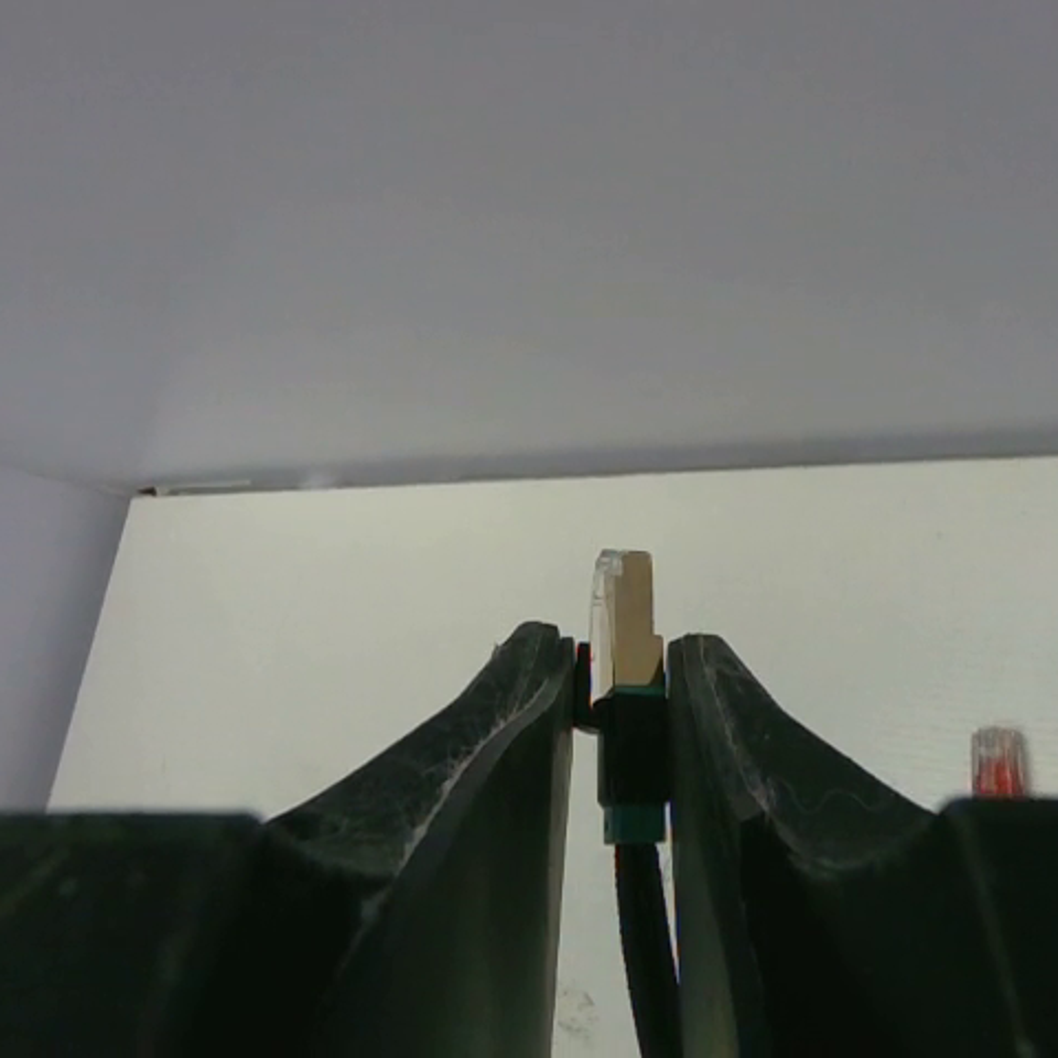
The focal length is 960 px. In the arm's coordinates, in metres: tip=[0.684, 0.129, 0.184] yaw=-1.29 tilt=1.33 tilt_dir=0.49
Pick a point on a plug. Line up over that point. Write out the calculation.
Plug: at (627, 602)
Where the gripper would land: (619, 644)
Offset right in the picture: about 0.006 m
Offset up in the picture: about 0.005 m
Picture right, in the arm's axes = (cos(yaw), sin(yaw)) = (cos(-1.29), sin(-1.29)) = (0.277, -0.961)
Picture up, in the arm's axes = (-sin(yaw), cos(yaw)) = (0.961, 0.277)
Move = offset right * picture right + offset up * picture up = 0.006 * (0.277, -0.961) + 0.005 * (0.961, 0.277) = (0.006, -0.004) m
New position = tip + move = (0.684, 0.129) + (0.006, -0.004) = (0.690, 0.125) m
Length of the move = sqrt(0.006^2 + (-0.004)^2) = 0.007 m
Lined up to begin with (within 0.02 m)? 0.007 < 0.02, so yes
